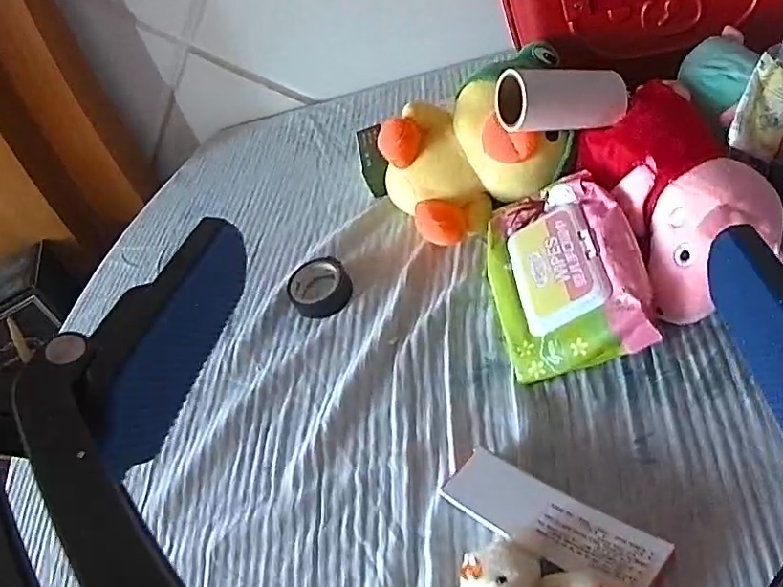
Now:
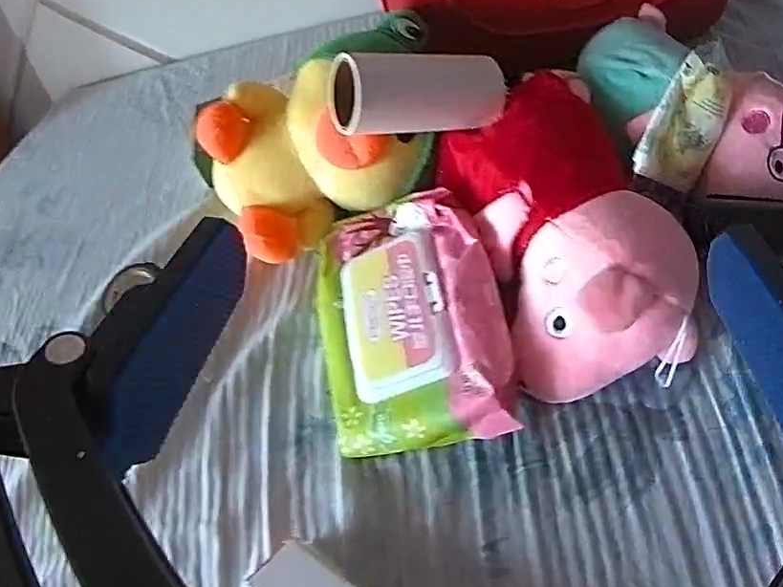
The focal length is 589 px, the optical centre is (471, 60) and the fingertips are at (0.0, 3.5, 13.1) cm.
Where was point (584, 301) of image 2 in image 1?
[703, 234]
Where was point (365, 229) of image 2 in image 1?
[524, 210]
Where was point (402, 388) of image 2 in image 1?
[566, 318]
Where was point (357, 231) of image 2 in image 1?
[516, 213]
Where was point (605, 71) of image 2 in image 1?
[700, 77]
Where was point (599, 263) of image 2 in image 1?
[711, 205]
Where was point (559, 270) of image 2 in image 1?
[681, 216]
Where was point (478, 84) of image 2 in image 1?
[608, 91]
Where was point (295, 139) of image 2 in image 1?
[464, 143]
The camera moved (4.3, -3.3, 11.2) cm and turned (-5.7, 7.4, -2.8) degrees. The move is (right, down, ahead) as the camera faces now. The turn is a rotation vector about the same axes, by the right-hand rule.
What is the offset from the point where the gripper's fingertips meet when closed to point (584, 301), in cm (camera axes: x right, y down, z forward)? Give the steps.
Same point in image 1: (703, 234)
Lens distortion: significant, but it mostly cancels in the depth
Corrected for the turn = (703, 234) rotated by (5.7, -7.4, 2.8) degrees = (608, 175)
Shift in y = 175 - 301 = -126 px
Pixels from centre = 175 - 60 = 115 px
Depth = (focal length * move down - pixels from centre * move ahead) / shift = (589 * (-3.3) - 115 * 11.2) / (-126) = (-1943.7 - 1288) / (-126) = -3231.7 / (-126) = 25.6 cm
Right of the camera: about 5.3 cm
Down from the camera: about 11.3 cm
From the fingertips = (right, down, depth) - fingertips = (5.3, 11.3, 25.6) - (0.0, 3.5, 13.1) = (5.3, 7.8, 12.5) cm
Would closing now pinch that exact spot? no
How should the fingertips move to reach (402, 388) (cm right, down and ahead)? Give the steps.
Same point in image 1: (566, 318)
Lens distortion: too large to triangulate
Depth: about 26.6 cm
Right of the camera: about -3.5 cm
Down from the camera: about 16.8 cm
From the fingertips = (right, down, depth) - fingertips = (-3.5, 16.8, 26.6) - (0.0, 3.5, 13.1) = (-3.5, 13.3, 13.5) cm
Would closing now pinch that exact spot? no
